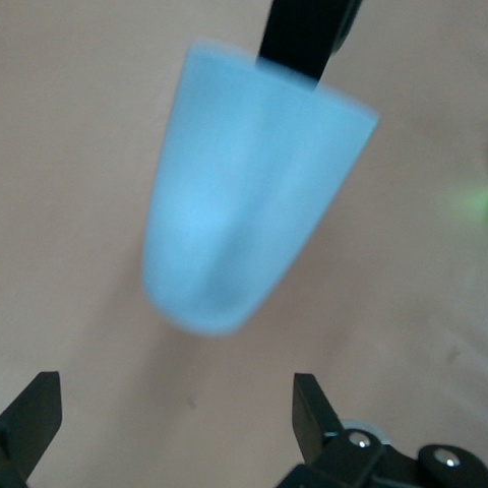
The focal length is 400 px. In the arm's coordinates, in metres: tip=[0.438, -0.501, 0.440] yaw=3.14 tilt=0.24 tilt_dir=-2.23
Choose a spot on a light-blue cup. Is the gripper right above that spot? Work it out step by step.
Light-blue cup: pixel (262, 146)
Going straight down, the gripper lands at: (154, 318)
Offset right in the picture ~ 0.056 m
Offset up in the picture ~ 0.126 m
Picture right, in the arm's axes = (cos(yaw), sin(yaw)) = (cos(3.14), sin(3.14)) = (-1.000, 0.002)
Picture up, in the arm's axes = (-sin(yaw), cos(yaw)) = (-0.002, -1.000)
Move = offset right * picture right + offset up * picture up = 0.056 * (-1.000, 0.002) + 0.126 * (-0.002, -1.000) = (-0.056, -0.126) m
New position = tip + move = (0.438, -0.501) + (-0.056, -0.126) = (0.382, -0.627) m
Length of the move = sqrt((-0.056)**2 + (-0.126)**2) = 0.138 m
Lined up (within 0.02 m)? 0.138 >= 0.02, so no
